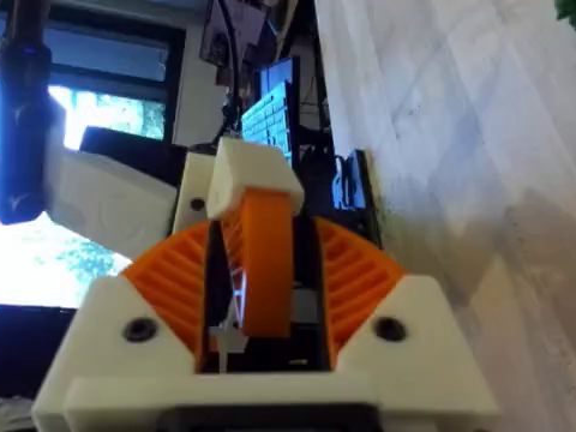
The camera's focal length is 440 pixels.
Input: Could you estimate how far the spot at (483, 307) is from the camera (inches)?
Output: Maybe 11.2 inches.
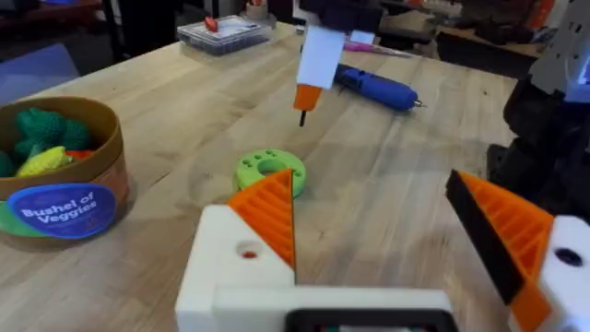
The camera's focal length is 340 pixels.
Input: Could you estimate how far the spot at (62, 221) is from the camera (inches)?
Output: Maybe 11.8 inches.
